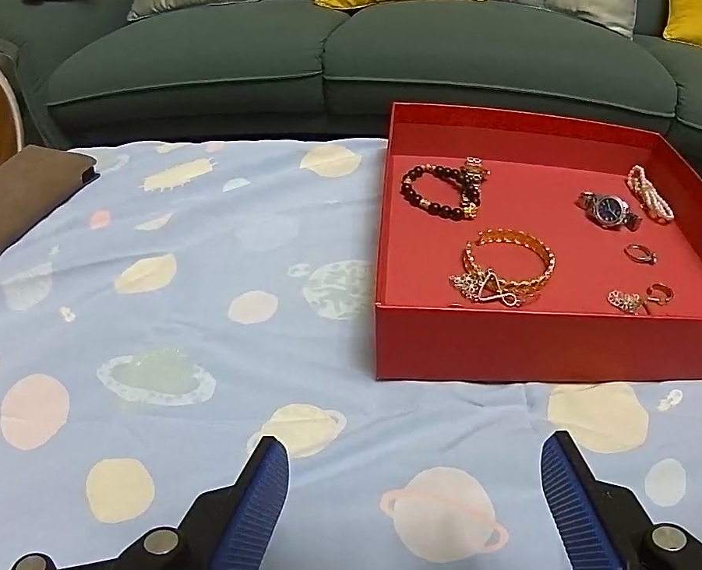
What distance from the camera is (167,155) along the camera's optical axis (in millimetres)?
430

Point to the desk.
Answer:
[142,346]

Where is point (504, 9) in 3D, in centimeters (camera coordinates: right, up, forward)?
(33.3, 65.6, 96.1)

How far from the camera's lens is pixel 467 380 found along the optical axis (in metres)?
0.225

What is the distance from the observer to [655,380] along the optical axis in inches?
8.47

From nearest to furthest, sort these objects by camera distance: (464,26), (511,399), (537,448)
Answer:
1. (537,448)
2. (511,399)
3. (464,26)

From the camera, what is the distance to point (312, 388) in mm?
229

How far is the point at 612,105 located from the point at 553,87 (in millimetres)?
122

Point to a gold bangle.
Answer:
(511,261)

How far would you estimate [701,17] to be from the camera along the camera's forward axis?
889 mm

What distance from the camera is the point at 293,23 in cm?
90.4

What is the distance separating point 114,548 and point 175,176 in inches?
12.09

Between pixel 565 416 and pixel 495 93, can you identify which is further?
pixel 495 93

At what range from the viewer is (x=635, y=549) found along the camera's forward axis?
0.211 ft

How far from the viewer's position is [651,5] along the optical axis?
3.250ft

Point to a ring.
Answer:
(640, 252)

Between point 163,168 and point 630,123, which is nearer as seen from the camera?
point 163,168

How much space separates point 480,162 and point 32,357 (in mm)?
362

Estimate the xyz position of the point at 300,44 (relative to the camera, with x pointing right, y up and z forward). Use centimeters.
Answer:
(-11.1, 47.0, 86.2)

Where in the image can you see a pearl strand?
(648, 194)

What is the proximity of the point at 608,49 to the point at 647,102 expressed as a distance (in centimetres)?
14.8

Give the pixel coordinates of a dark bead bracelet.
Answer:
(433, 185)

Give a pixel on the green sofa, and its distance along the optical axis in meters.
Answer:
(492, 58), 0.801 meters
